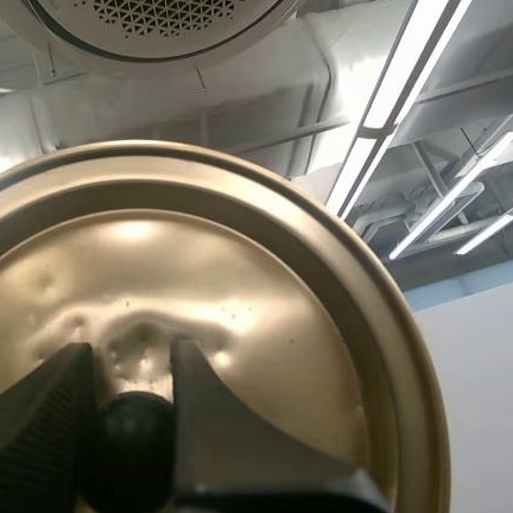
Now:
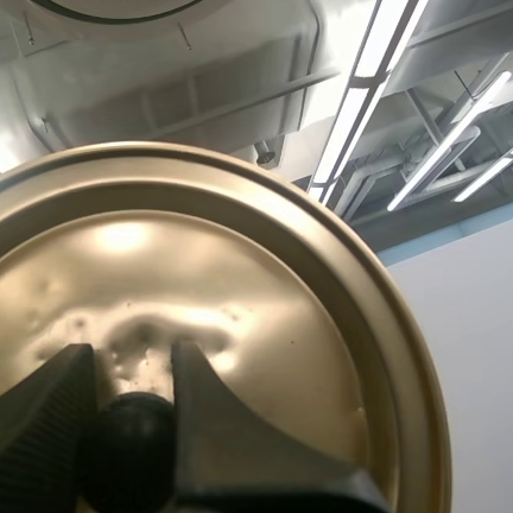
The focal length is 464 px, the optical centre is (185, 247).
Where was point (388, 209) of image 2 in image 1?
[390, 257]
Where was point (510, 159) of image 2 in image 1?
[512, 216]
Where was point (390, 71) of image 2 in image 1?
[398, 124]
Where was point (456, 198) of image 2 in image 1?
[458, 251]
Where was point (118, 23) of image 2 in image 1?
[137, 61]
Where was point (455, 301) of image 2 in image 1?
[456, 358]
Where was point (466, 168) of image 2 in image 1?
[469, 221]
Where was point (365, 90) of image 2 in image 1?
[372, 140]
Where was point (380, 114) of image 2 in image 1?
[386, 164]
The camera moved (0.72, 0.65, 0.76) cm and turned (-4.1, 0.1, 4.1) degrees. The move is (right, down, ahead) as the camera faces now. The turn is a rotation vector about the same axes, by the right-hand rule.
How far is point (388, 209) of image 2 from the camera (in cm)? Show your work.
In image 1: (390, 257)
Lens distortion: small
With the camera's turn undone = (390, 257) rotated by (4.1, -0.1, -4.1) degrees = (388, 209)
Parallax in x = 388 − 388 = 0 px, too small to triangulate
Depth ≈ 490.6 cm
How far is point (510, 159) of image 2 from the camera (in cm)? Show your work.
In image 1: (512, 216)
Lens distortion: too large to triangulate
Depth ≈ 448.1 cm
